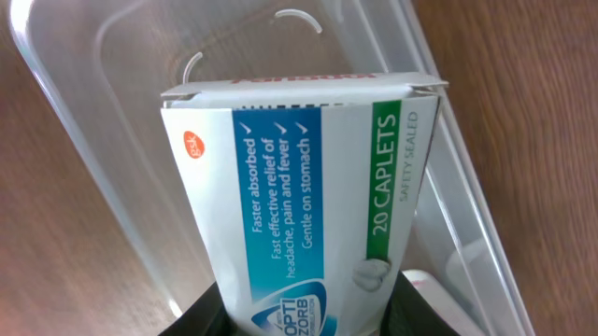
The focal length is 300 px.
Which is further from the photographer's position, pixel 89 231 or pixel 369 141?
pixel 89 231

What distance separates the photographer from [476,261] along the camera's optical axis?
0.22 meters

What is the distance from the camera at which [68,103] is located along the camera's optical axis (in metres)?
0.21

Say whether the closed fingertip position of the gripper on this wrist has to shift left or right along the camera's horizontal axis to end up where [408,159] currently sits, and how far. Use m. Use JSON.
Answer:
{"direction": "right", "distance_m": 0.020}

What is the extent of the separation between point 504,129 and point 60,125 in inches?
12.28

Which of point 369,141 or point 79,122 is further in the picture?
point 79,122

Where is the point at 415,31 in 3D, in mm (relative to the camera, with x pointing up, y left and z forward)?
(89, -78, 197)

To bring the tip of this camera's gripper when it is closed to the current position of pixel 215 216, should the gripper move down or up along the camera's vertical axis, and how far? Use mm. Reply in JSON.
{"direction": "up", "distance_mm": 26}

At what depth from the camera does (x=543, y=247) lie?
0.22 m

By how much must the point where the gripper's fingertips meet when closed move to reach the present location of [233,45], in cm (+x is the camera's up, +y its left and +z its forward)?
(11.7, 4.2, 10.8)

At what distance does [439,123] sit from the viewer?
0.21 metres

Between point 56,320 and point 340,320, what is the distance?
28.6 centimetres

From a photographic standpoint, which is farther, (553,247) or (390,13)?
(553,247)

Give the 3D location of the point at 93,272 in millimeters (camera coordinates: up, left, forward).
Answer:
(-82, 159, 235)

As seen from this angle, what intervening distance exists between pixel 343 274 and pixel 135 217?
0.693 feet

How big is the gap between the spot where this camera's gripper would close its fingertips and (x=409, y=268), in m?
0.16

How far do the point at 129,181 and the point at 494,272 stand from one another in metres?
0.28

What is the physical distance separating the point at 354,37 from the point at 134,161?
17.7cm

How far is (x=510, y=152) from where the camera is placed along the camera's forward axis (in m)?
0.21

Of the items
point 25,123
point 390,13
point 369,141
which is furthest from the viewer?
point 25,123

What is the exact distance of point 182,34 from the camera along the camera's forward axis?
0.20m

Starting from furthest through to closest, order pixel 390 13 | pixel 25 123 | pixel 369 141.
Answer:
pixel 25 123 → pixel 390 13 → pixel 369 141

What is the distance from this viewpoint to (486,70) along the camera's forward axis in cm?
19.9

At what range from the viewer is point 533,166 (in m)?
0.21

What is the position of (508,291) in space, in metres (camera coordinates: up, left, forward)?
(-0.094, -0.160, 0.226)

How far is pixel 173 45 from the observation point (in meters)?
0.20

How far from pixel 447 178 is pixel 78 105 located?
0.872ft
